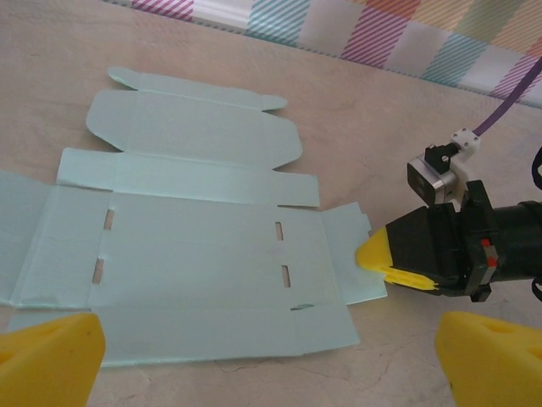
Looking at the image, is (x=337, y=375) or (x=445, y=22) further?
(x=445, y=22)

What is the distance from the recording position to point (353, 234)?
12.81 inches

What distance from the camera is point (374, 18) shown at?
1.792 ft

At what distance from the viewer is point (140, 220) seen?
0.276 meters

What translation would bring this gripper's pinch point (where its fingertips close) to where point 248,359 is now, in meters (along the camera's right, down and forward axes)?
(-0.013, 0.074, 0.142)

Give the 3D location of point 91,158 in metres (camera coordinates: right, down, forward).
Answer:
(-0.158, -0.042, 0.297)

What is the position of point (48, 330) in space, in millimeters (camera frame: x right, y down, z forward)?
(-53, 30, 80)

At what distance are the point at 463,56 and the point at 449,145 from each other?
0.444 m

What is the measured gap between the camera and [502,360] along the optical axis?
0.069 m

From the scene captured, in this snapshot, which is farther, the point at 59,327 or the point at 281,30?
the point at 281,30

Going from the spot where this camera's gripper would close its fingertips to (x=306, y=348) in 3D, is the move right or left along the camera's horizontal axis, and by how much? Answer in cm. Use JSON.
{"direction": "right", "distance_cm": 3.0}

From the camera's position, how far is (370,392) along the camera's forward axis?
0.245 meters

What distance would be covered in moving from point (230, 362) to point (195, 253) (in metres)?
0.088

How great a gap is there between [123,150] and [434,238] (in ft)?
0.930

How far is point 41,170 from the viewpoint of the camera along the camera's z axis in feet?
0.908

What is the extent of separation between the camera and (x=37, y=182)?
269 mm

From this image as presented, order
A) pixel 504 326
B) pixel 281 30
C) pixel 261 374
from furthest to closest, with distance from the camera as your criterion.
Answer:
pixel 281 30 → pixel 261 374 → pixel 504 326

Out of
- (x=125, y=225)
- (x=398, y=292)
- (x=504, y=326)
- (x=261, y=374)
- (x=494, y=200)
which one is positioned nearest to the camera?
(x=504, y=326)

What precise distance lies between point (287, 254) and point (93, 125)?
22.3cm

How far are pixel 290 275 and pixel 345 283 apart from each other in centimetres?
5.1

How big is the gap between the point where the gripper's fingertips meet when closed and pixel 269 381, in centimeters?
16.3

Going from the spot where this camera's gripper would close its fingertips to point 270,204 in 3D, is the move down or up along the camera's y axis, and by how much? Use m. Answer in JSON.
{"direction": "up", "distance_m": 0.035}

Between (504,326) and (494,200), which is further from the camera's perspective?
(494,200)

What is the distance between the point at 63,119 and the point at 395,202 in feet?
1.177

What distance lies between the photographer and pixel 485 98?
0.646 metres

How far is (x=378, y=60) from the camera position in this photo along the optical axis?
0.606 metres

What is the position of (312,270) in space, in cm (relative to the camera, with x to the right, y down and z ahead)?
(4.1, 5.8, 29.5)
